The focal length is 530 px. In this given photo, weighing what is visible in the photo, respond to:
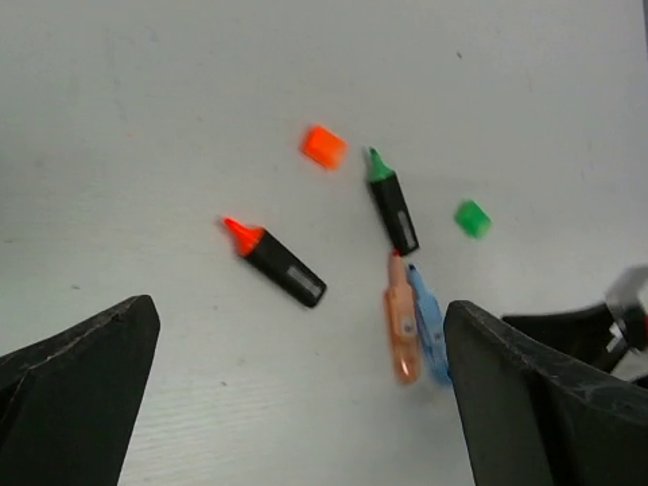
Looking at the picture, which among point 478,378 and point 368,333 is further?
point 368,333

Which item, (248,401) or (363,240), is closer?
(248,401)

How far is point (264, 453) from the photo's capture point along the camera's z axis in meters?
0.394

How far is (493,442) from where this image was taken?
109 mm

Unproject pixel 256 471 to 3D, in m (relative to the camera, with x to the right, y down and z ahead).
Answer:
(-0.050, 0.171, 0.389)

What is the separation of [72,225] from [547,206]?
49.3 cm

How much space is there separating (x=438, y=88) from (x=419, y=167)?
0.285 feet

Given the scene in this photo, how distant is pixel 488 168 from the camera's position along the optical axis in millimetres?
552

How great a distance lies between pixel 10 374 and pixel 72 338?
0.020 metres

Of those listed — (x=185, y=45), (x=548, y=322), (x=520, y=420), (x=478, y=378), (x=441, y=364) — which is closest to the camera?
(x=520, y=420)

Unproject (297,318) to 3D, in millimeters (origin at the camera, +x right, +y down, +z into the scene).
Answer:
(-21, 60, 418)

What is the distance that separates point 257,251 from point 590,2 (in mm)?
583

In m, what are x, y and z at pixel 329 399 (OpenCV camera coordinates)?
(0.004, 0.127, 0.428)

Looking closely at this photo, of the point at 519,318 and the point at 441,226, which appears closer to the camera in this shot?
the point at 519,318

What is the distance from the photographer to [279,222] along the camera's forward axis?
16.39 inches

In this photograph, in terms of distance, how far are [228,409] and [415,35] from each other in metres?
0.380

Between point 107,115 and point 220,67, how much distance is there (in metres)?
0.094

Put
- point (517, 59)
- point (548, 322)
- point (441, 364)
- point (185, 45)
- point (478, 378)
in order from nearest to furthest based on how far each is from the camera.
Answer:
point (478, 378) < point (185, 45) < point (548, 322) < point (441, 364) < point (517, 59)

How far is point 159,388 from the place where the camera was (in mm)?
357

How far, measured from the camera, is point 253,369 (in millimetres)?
395

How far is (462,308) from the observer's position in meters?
0.135

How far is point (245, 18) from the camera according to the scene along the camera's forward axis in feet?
1.359

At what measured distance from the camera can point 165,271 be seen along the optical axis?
365 millimetres
